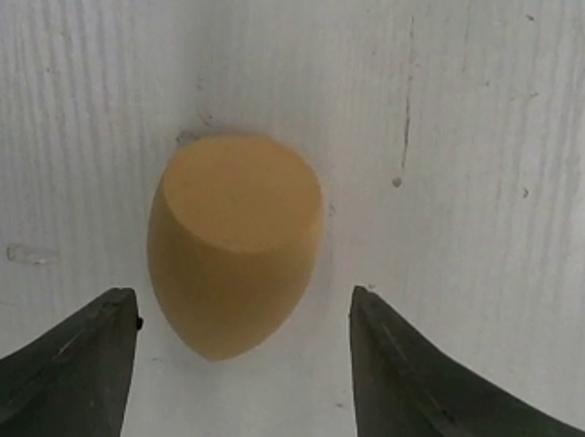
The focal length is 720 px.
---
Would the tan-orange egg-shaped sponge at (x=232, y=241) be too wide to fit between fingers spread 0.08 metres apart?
no

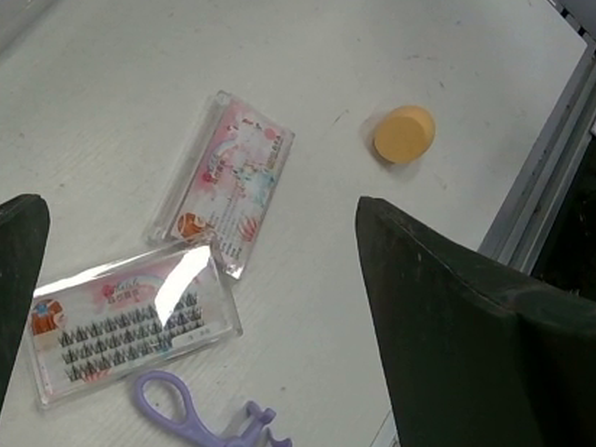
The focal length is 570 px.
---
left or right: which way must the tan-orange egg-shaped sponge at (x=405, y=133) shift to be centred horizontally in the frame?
left

